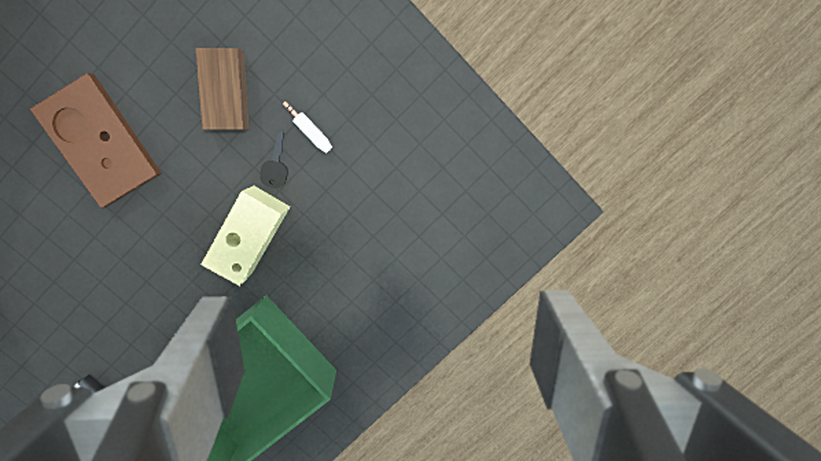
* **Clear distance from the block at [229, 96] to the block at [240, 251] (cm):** 4 centimetres
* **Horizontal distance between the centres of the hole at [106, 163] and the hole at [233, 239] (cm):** 11 centimetres
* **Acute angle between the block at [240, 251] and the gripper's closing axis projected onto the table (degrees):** 58 degrees
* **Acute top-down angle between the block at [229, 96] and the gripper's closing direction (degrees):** 90 degrees
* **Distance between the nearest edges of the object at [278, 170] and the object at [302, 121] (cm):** 1 centimetre
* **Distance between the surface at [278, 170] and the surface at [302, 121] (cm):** 4 centimetres
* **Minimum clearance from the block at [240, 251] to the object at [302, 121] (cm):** 5 centimetres
